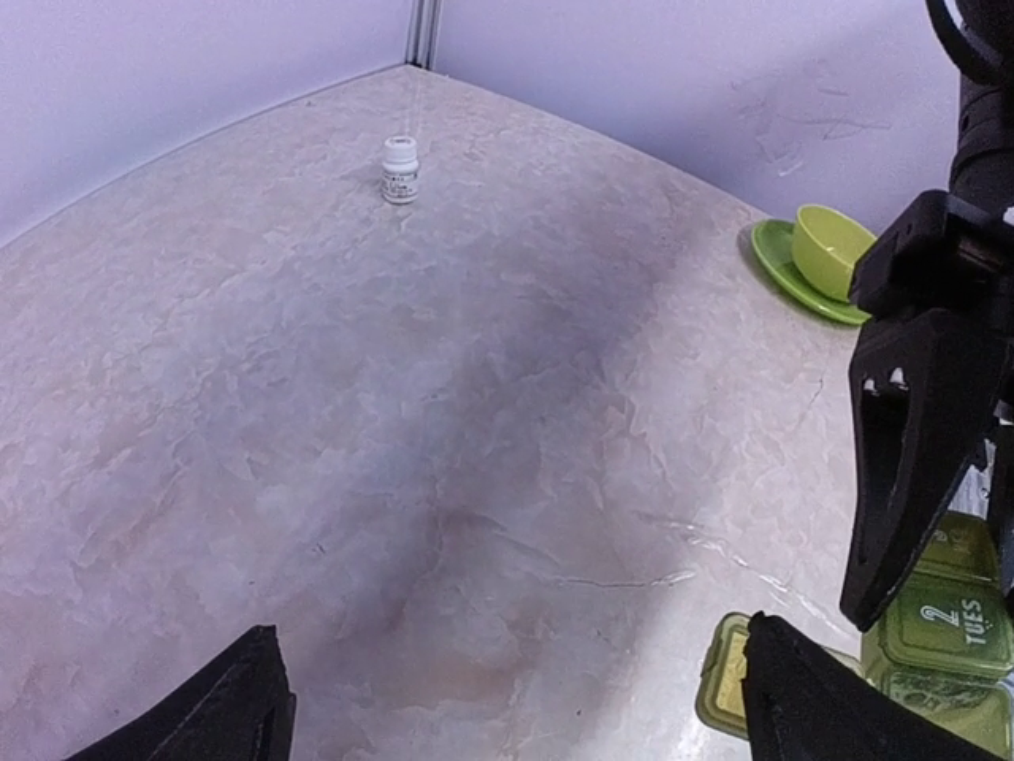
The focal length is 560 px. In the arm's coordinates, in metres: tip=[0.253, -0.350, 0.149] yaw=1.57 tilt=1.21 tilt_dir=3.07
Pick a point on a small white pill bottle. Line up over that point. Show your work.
Small white pill bottle: at (400, 170)
Going straight down, the gripper lands at: (456, 737)
Error right in the picture ≈ -0.067 m
Error up in the picture ≈ 0.377 m
Picture right, in the arm's axes = (cos(yaw), sin(yaw)) = (cos(1.57), sin(1.57)) = (0.001, 1.000)
Picture up, in the arm's axes = (-sin(yaw), cos(yaw)) = (-1.000, 0.001)
Move = error right · picture right + error up · picture up = -0.067 · (0.001, 1.000) + 0.377 · (-1.000, 0.001) = (-0.377, -0.067) m
Target = tip + move = (0.253, -0.350) + (-0.377, -0.067) = (-0.124, -0.417) m
Length of the move = √((-0.377)² + (-0.067)²) = 0.383 m
Already lined up (within 0.02 m)? 0.383 ≥ 0.02, so no
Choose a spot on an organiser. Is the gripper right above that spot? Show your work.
Organiser: at (951, 636)
Going straight down, the gripper lands at: (456, 737)
Error right in the picture ≈ 0.105 m
Error up in the picture ≈ -0.009 m (as if seen from straight overhead; perspective puts the point's pixel above the landing spot)
Picture right, in the arm's axes = (cos(yaw), sin(yaw)) = (cos(1.57), sin(1.57)) = (0.001, 1.000)
Picture up, in the arm's axes = (-sin(yaw), cos(yaw)) = (-1.000, 0.001)
Move = error right · picture right + error up · picture up = 0.105 · (0.001, 1.000) + (-0.009) · (-1.000, 0.001) = (0.009, 0.105) m
Target = tip + move = (0.253, -0.350) + (0.009, 0.105) = (0.262, -0.245) m
Length of the move = √(0.009² + 0.105²) = 0.105 m
Lined up (within 0.02 m)? 0.105 ≥ 0.02, so no
